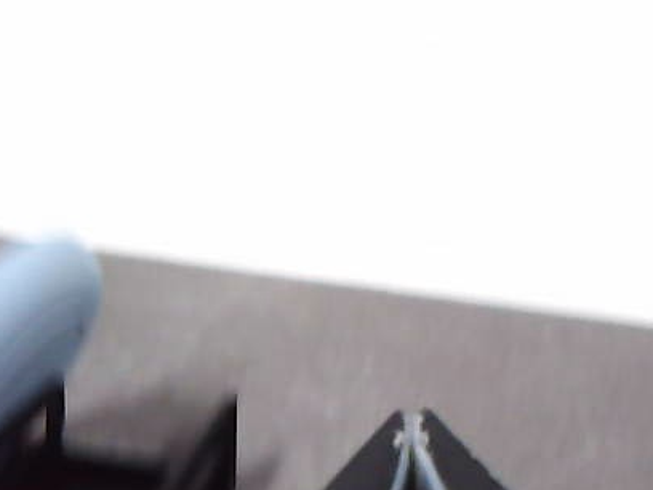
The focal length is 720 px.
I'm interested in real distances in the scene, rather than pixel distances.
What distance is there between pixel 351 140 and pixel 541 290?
0.918 ft

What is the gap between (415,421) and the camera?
12.5cm

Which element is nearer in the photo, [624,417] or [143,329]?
[624,417]

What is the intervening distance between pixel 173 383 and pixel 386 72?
39.2 centimetres

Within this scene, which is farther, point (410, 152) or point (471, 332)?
point (410, 152)

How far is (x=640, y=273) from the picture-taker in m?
0.79

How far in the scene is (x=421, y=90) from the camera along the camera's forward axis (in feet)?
2.56

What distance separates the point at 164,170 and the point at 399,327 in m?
0.34

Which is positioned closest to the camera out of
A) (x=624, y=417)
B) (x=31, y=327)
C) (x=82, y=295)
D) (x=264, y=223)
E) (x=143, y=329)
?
(x=31, y=327)

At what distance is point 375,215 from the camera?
83.5 cm

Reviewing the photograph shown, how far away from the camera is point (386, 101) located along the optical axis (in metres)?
0.79

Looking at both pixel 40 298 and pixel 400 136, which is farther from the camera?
pixel 400 136

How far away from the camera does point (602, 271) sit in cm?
79.6

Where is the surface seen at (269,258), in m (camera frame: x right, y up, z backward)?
(-0.067, -0.017, -0.880)

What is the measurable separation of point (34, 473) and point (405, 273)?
47.7 cm

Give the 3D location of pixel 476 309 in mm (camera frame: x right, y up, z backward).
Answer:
(166, -72, -787)

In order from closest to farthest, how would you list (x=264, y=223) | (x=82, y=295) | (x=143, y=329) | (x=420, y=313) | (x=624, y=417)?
(x=82, y=295)
(x=624, y=417)
(x=143, y=329)
(x=420, y=313)
(x=264, y=223)

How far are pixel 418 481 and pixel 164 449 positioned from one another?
18.15 inches

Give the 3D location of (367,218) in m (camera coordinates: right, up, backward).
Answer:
(0.047, 0.031, -0.839)

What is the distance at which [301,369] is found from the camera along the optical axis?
65.1 centimetres

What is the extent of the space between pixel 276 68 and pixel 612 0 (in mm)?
355

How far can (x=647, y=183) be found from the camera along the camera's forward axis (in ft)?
2.48

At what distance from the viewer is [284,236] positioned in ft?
2.84
